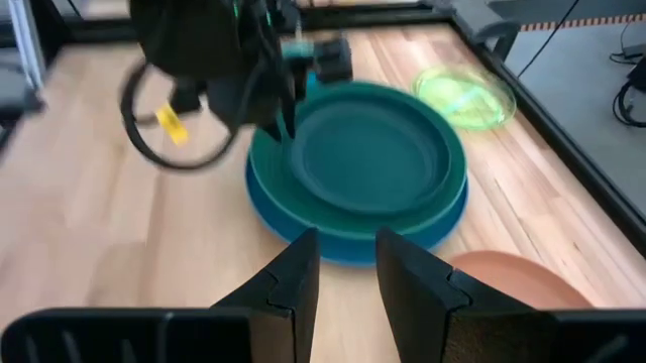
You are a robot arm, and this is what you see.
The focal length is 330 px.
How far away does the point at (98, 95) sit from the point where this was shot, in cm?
48.2 cm
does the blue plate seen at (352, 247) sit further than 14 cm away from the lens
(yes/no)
yes
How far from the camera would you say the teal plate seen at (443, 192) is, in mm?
352 mm
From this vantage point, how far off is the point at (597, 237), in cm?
36.4 cm
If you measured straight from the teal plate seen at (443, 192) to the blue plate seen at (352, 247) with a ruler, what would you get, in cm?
11.8 cm
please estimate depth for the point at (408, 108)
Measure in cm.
43.0 cm
